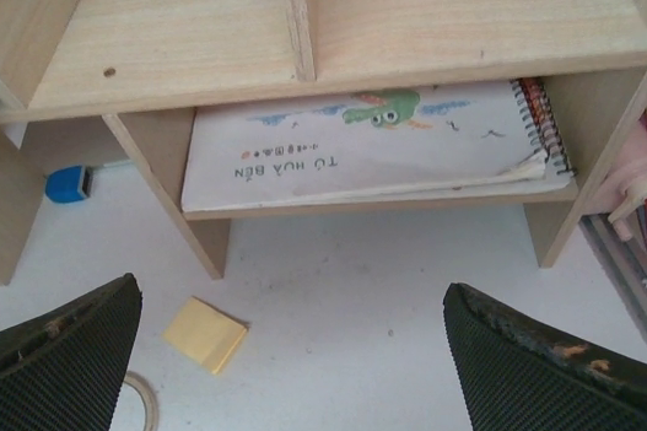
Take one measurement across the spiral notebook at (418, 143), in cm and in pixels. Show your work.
Actual size: about 29.9 cm
Endpoints: (188, 162), (559, 133)
Apparent size = sqrt((559 - 188)^2 + (162 - 133)^2) = 372 px
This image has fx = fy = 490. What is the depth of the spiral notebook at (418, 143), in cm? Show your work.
Depth = focal length * actual size / apparent size = 490 * 29.9 / 372 = 39.4 cm
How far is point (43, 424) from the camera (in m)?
0.093
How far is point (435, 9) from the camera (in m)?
0.296
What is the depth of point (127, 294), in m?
0.137
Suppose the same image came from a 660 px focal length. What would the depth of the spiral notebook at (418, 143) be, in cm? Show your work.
Depth = focal length * actual size / apparent size = 660 * 29.9 / 372 = 53.0 cm
